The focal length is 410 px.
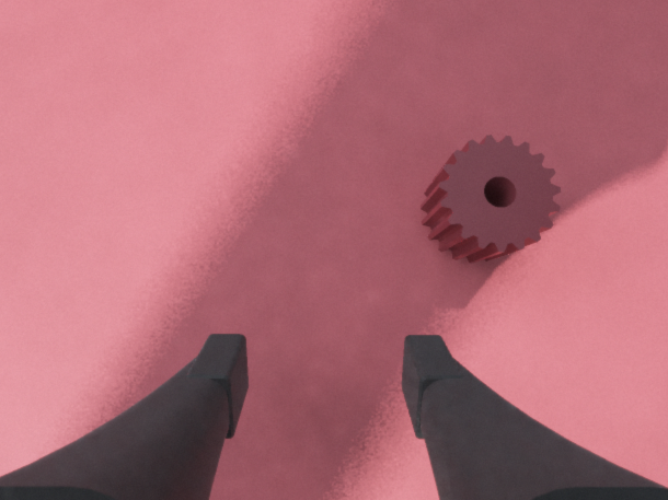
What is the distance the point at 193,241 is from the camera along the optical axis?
109 mm

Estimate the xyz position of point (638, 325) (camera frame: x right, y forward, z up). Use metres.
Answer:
(0.079, 0.107, -0.020)

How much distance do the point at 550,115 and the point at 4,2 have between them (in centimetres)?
16.3

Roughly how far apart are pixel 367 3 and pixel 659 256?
0.11m

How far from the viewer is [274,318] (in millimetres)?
106

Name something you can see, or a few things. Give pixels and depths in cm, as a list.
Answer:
- gear (505, 187): 9.6 cm

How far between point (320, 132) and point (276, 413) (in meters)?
0.08

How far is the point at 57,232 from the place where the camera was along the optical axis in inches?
4.30

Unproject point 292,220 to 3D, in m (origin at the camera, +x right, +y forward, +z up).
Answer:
(-0.011, 0.111, 0.008)

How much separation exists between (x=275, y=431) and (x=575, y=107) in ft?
0.40

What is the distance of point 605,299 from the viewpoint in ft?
0.36

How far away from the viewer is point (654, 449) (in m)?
0.10

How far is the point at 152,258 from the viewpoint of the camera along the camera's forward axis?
10.9cm

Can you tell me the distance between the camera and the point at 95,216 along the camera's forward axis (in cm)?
11.0

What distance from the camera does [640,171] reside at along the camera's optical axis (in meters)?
0.11
